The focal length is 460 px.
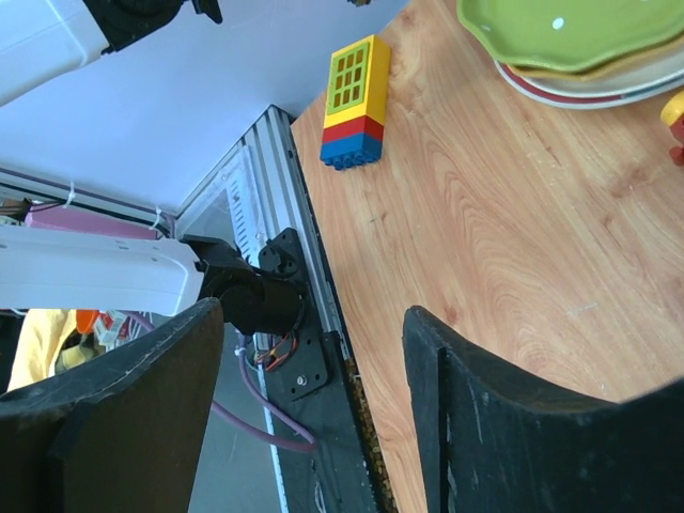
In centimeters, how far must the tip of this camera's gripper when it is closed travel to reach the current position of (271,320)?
34.8

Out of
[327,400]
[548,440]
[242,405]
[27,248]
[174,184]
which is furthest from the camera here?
[174,184]

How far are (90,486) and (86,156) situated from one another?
706 millimetres

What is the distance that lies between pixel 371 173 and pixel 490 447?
0.45 m

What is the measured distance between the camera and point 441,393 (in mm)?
95

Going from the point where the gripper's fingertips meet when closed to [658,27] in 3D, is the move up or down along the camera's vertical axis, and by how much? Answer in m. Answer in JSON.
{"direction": "up", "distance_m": 0.149}

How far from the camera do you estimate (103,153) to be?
2.179 feet

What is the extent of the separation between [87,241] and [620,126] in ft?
1.38

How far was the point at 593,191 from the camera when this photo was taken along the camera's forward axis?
0.34m

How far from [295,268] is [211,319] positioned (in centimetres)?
40.9

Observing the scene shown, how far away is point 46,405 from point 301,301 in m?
0.45

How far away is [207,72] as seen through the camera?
0.60 meters

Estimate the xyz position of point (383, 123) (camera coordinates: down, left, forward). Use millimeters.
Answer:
(-146, -45, 502)

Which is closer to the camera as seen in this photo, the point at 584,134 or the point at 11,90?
the point at 11,90

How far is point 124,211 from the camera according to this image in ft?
2.45

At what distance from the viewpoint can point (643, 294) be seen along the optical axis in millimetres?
307

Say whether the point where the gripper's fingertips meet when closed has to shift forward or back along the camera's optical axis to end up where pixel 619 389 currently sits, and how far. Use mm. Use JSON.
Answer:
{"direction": "forward", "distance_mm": 156}

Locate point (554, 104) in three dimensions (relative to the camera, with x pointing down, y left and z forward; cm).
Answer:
(-11.2, -15.6, 33.8)

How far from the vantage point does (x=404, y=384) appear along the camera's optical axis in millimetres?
420

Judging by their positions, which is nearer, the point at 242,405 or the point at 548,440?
the point at 548,440

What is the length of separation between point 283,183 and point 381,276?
21.9 cm

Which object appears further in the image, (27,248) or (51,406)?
(27,248)

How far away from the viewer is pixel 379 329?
452mm

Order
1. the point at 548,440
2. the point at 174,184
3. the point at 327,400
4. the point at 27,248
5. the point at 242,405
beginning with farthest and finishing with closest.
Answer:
the point at 174,184 → the point at 242,405 → the point at 327,400 → the point at 27,248 → the point at 548,440

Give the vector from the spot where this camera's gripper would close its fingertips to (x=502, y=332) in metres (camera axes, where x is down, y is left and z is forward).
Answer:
(0.044, -0.137, 0.218)

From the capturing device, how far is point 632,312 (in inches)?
12.16

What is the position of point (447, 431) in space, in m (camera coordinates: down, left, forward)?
(0.035, -0.021, 0.092)
